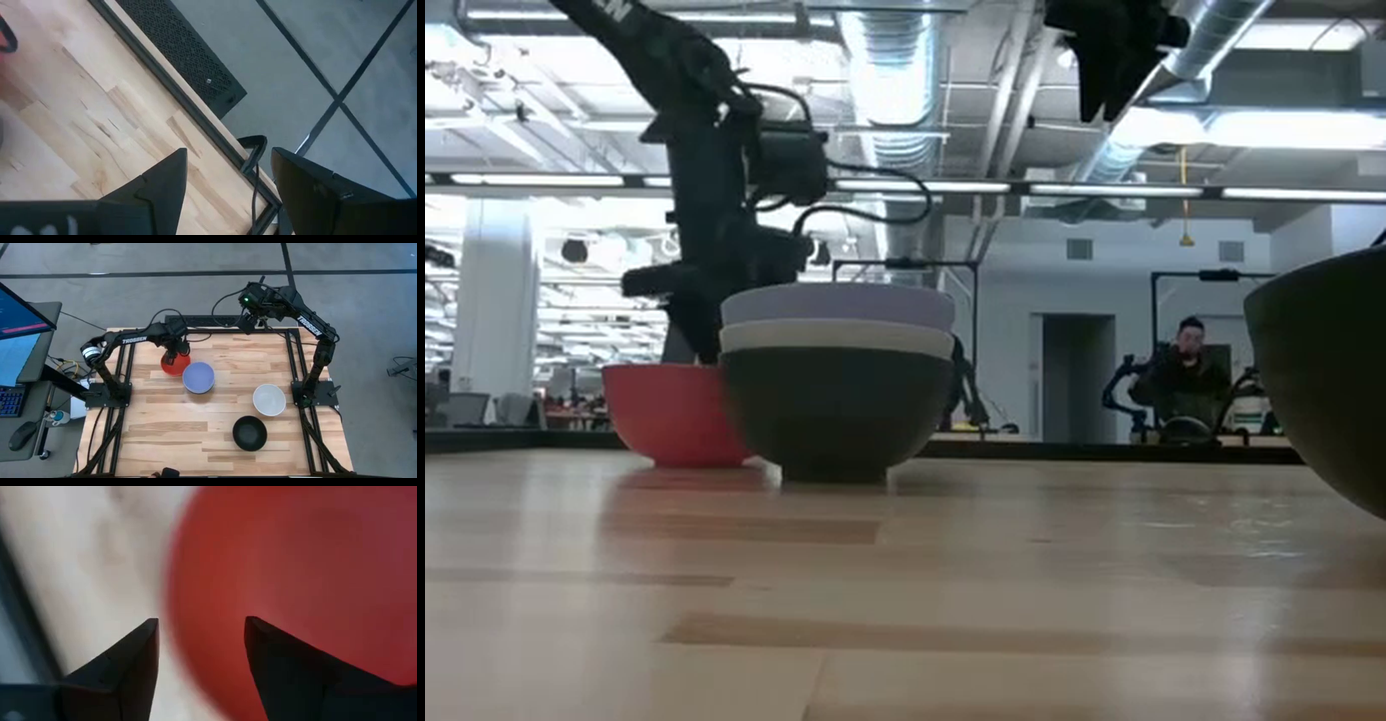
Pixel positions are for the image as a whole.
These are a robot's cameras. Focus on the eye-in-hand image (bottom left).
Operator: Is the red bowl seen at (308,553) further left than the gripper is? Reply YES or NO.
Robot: NO
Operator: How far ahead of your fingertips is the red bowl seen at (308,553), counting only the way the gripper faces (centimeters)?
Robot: About 5.5 centimeters, forward only.
